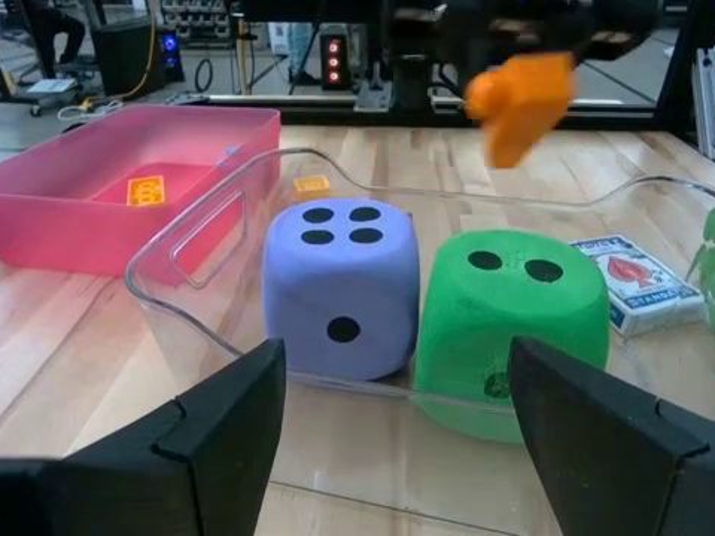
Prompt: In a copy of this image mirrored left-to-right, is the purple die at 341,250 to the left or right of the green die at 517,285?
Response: right

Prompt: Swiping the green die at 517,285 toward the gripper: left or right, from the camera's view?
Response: left

